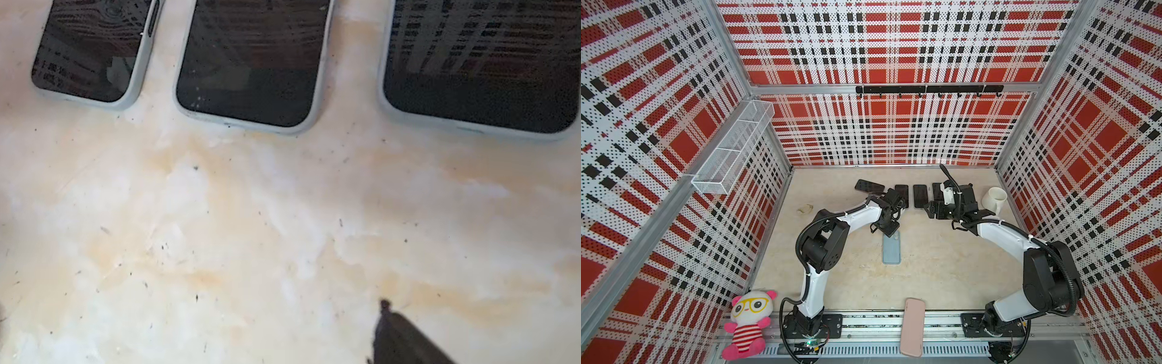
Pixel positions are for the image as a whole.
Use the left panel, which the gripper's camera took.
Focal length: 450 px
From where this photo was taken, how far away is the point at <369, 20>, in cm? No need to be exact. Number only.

23

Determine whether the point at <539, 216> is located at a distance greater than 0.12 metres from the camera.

yes

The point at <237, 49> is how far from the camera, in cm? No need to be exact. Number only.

22

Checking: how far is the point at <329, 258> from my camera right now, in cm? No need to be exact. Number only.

22

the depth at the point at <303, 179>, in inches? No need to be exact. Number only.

9

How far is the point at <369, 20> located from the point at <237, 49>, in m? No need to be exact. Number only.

0.06

